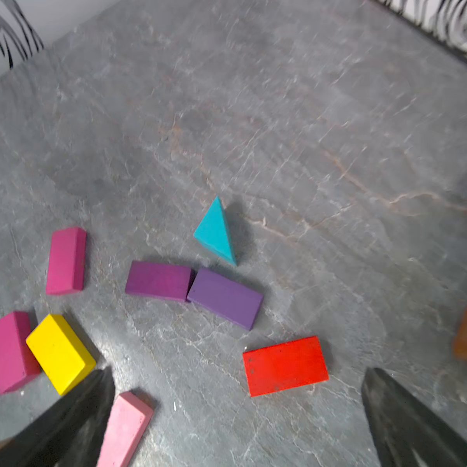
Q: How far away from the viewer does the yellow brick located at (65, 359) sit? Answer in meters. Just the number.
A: 0.225
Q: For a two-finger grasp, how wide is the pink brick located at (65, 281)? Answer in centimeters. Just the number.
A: 3.3
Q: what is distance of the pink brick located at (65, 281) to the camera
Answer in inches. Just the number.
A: 9.8
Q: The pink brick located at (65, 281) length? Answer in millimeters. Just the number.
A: 62
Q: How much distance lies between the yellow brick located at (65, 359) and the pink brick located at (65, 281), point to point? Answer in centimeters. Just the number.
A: 6.5
